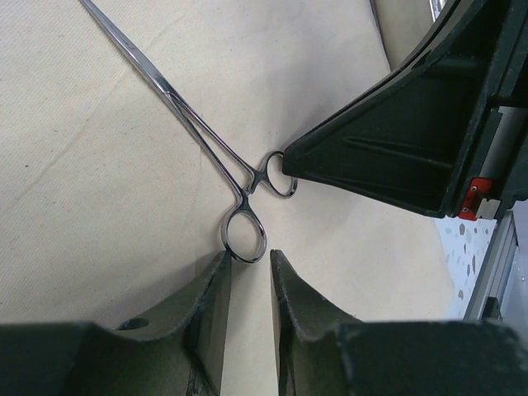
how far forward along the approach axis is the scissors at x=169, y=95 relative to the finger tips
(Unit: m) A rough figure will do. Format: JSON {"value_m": 0.04}
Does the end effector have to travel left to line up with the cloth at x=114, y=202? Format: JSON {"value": true}
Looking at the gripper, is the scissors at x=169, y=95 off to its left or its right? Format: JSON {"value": "left"}
